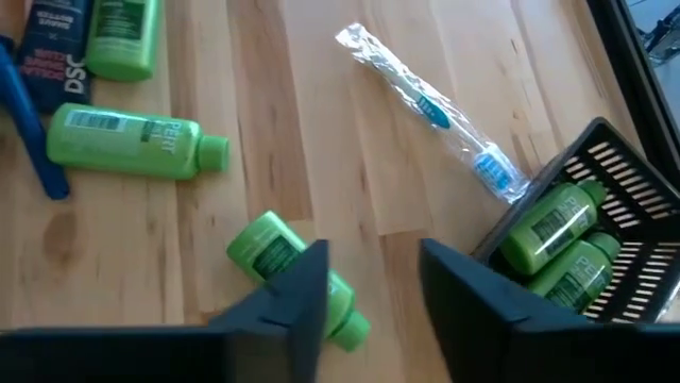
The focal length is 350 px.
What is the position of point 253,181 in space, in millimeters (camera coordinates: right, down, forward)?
(-64, -6, 235)

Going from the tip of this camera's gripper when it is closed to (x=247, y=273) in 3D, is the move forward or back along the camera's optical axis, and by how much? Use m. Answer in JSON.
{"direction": "forward", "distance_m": 0.098}

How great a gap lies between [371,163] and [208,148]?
11.3 centimetres

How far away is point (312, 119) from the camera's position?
257 mm

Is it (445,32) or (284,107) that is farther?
(445,32)

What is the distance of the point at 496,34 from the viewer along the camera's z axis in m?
0.32

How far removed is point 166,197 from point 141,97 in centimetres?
7.4

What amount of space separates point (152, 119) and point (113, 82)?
55 mm

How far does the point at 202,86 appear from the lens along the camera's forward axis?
245mm

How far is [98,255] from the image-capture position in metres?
0.20

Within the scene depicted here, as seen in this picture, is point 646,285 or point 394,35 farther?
point 394,35

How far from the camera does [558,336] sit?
4.8 cm

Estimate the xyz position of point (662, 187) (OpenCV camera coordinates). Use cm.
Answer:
(22.8, -0.2, 24.6)

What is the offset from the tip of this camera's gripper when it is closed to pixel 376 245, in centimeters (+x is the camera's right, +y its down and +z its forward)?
(1.0, 2.0, 13.3)

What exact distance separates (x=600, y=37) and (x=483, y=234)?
0.26 m

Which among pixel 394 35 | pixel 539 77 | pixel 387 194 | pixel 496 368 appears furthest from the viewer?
pixel 539 77

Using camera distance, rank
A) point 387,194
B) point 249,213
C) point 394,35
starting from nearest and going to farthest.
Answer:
point 249,213, point 387,194, point 394,35

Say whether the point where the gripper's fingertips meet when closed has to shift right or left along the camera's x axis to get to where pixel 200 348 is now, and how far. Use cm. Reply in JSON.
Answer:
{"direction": "left", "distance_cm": 2.5}

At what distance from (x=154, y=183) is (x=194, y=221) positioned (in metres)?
0.04

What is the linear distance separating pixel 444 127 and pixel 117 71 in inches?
9.23

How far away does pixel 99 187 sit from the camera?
8.40 inches

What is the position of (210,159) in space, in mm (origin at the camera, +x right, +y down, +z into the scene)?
(-86, -20, 217)

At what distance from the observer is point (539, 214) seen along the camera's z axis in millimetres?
249

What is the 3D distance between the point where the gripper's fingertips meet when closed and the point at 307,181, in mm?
142

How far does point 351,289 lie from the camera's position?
211mm

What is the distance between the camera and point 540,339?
5.1 centimetres

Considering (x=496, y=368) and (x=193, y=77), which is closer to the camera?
(x=496, y=368)
